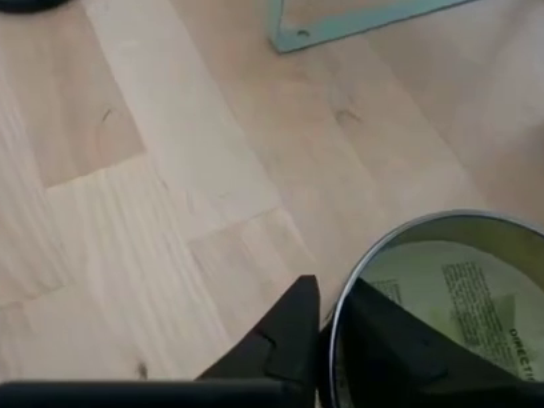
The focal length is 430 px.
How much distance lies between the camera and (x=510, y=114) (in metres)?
0.23

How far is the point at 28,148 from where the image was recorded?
19.5 centimetres

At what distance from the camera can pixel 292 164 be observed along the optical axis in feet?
0.66

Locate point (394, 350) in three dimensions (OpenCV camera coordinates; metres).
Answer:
(0.019, 0.023, 0.065)

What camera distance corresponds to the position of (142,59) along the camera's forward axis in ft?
0.73

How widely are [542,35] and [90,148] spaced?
263mm

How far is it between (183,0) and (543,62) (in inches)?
8.22

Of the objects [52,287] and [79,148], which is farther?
[79,148]

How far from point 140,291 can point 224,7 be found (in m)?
0.16

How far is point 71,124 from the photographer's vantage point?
20.2 centimetres

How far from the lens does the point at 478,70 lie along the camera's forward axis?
9.36 inches

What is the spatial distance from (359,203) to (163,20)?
0.476ft

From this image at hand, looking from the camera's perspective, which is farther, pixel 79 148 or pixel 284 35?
pixel 284 35

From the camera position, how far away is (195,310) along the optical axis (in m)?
0.17

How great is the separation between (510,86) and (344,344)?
207 mm

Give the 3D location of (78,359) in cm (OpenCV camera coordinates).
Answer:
(-7.2, 5.8, 15.8)

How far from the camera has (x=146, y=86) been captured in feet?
0.71

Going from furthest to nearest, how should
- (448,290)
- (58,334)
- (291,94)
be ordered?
(291,94)
(58,334)
(448,290)

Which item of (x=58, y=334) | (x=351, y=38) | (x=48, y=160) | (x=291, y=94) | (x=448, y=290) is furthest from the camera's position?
(x=351, y=38)

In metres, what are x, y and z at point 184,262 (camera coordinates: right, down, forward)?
(-0.036, 0.024, 0.177)

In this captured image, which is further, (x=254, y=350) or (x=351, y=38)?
(x=351, y=38)

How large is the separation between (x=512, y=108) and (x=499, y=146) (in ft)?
0.09

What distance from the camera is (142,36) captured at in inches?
9.01
